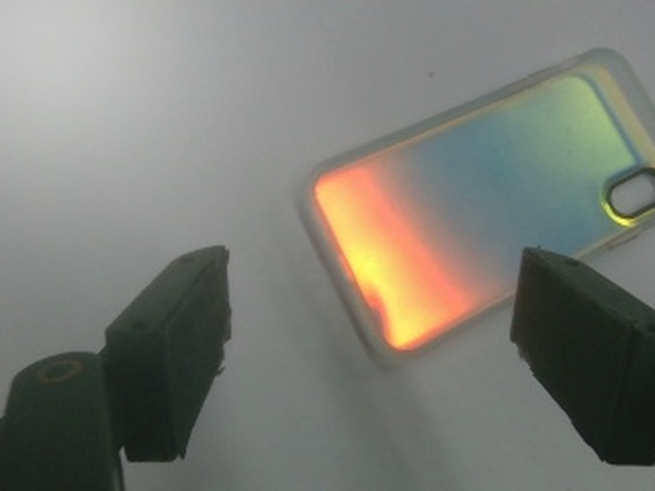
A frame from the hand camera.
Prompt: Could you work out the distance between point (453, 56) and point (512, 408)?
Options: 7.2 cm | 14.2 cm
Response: 14.2 cm

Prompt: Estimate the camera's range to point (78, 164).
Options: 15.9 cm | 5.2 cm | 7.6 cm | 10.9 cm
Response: 15.9 cm

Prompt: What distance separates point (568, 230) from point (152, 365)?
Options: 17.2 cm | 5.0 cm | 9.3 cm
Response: 17.2 cm

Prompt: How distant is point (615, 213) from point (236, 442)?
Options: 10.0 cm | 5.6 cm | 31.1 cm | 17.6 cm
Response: 17.6 cm

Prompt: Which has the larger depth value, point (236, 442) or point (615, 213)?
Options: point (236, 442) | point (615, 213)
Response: point (615, 213)

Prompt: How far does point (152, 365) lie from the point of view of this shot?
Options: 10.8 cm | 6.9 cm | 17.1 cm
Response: 6.9 cm

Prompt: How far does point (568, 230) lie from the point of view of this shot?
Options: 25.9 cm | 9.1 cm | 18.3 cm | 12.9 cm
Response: 18.3 cm

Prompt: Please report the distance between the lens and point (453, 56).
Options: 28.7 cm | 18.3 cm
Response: 18.3 cm

